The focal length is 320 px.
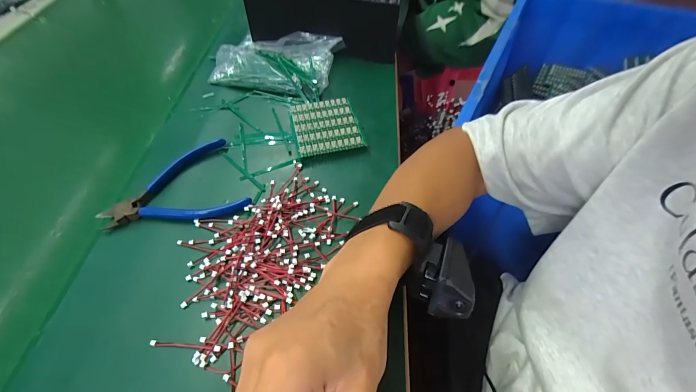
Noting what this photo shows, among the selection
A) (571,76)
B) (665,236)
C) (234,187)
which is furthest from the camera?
(571,76)

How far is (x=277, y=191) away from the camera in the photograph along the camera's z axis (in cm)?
35.4

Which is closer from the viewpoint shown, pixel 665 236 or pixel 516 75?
pixel 665 236

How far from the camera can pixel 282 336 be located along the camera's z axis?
0.16m

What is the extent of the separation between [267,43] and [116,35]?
2.273ft

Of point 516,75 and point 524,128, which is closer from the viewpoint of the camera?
point 524,128

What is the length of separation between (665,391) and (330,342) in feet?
0.74

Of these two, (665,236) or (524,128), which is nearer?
(665,236)

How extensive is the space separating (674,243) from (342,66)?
16.41 inches

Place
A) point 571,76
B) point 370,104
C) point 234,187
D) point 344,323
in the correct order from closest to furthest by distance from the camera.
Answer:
1. point 344,323
2. point 234,187
3. point 370,104
4. point 571,76

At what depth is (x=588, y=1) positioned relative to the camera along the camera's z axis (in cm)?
72.7

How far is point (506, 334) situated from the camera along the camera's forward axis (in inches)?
14.27

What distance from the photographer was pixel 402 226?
231mm

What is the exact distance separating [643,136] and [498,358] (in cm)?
26.0

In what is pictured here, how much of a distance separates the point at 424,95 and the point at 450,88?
0.312ft

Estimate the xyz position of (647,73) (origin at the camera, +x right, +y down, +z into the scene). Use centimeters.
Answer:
(21.1, -8.6, 22.8)

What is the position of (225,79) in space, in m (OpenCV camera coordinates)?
(-0.178, -0.169, 0.470)

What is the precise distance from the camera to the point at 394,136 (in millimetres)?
405

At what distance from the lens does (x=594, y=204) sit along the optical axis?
0.827ft

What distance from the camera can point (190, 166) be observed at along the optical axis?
0.37 m

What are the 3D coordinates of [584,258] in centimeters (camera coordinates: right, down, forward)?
(19.6, 5.2, 26.8)

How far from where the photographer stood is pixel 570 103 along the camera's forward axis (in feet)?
0.87

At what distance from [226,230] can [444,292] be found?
0.21m
